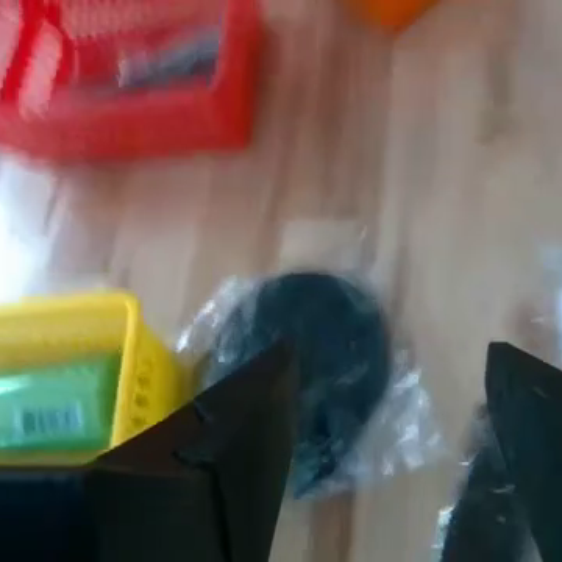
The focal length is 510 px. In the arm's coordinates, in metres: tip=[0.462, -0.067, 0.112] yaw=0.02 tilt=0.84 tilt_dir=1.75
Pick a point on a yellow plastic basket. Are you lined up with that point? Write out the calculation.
Yellow plastic basket: at (16, 327)
Going straight down, the gripper lands at: (415, 441)
Offset right in the picture ≈ -0.137 m
Offset up in the picture ≈ 0.037 m
Picture right, in the arm's axes = (cos(yaw), sin(yaw)) = (cos(0.02), sin(0.02)) = (1.000, 0.020)
Picture up, in the arm's axes = (-sin(yaw), cos(yaw)) = (-0.020, 1.000)
Move = offset right * picture right + offset up * picture up = -0.137 * (1.000, 0.020) + 0.037 * (-0.020, 1.000) = (-0.138, 0.034) m
Goal = tip + move = (0.462, -0.067) + (-0.138, 0.034) = (0.324, -0.033) m
Length of the move = sqrt((-0.138)^2 + 0.034^2) = 0.142 m
Lined up (within 0.02 m)? 0.142 >= 0.02, so no
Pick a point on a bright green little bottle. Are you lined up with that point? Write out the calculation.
Bright green little bottle: at (16, 420)
Going straight down, the gripper lands at: (415, 441)
Offset right in the picture ≈ -0.147 m
Offset up in the picture ≈ 0.009 m
Picture right, in the arm's axes = (cos(yaw), sin(yaw)) = (cos(0.02), sin(0.02)) = (1.000, 0.020)
Picture up, in the arm's axes = (-sin(yaw), cos(yaw)) = (-0.020, 1.000)
Move = offset right * picture right + offset up * picture up = -0.147 * (1.000, 0.020) + 0.009 * (-0.020, 1.000) = (-0.147, 0.006) m
Goal = tip + move = (0.462, -0.067) + (-0.147, 0.006) = (0.315, -0.061) m
Length of the move = sqrt((-0.147)^2 + 0.006^2) = 0.147 m
Lined up (within 0.02 m)? 0.147 >= 0.02, so no
